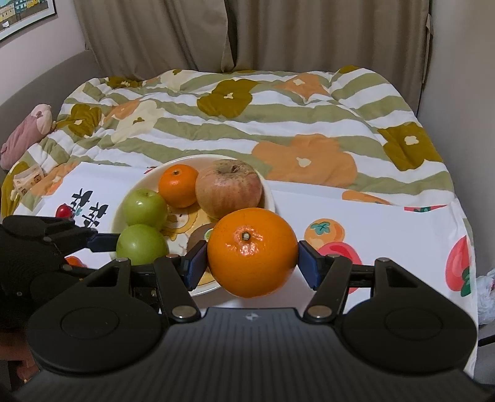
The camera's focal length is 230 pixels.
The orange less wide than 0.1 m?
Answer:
Yes.
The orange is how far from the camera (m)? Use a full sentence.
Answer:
In camera coordinates, the orange has a depth of 0.12 m.
